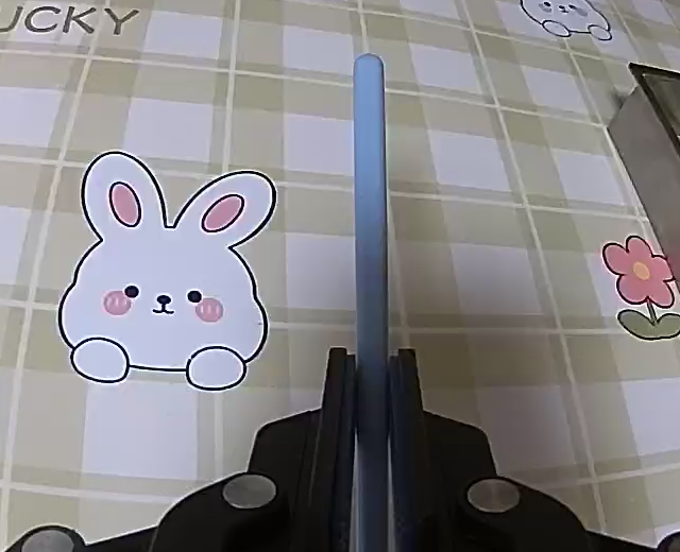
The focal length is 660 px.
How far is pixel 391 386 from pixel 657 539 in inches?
6.54

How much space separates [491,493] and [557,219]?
0.222 metres

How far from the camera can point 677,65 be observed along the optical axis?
0.389m

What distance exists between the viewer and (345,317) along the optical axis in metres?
0.231

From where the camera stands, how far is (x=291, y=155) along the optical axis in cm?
26.4

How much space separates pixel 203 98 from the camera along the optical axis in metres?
0.269

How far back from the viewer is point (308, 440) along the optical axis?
9.5cm

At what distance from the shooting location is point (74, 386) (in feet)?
0.637

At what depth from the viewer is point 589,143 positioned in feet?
1.036

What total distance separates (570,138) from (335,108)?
0.405ft

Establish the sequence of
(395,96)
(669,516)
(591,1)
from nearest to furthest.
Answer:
1. (669,516)
2. (395,96)
3. (591,1)

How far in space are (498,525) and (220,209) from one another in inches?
7.38

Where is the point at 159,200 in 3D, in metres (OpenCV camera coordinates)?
(-0.067, -0.027, 0.238)

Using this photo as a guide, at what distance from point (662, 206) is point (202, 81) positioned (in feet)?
0.727

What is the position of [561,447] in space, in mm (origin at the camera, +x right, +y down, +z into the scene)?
(79, 64, 223)

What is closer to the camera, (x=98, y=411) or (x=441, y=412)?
(x=98, y=411)

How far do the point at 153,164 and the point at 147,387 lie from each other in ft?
0.298

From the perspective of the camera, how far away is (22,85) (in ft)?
0.815

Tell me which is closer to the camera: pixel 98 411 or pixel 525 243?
pixel 98 411

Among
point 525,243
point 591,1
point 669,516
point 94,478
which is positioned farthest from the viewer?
point 591,1

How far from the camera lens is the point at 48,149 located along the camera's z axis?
23.6cm

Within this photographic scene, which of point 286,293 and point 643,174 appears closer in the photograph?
point 286,293

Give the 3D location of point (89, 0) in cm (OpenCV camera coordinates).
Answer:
(-12.5, -13.2, 28.4)
